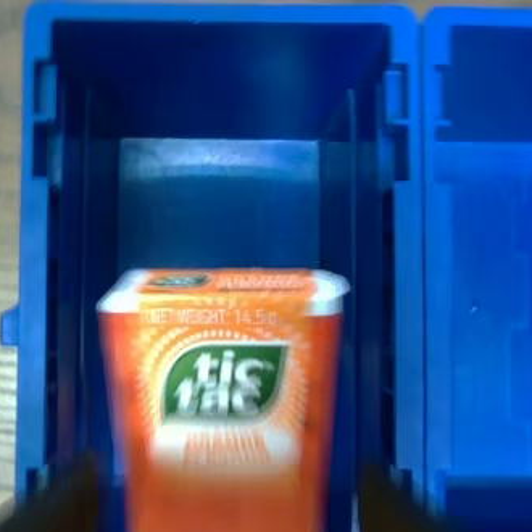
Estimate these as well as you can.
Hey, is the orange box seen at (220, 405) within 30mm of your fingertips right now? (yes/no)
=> yes
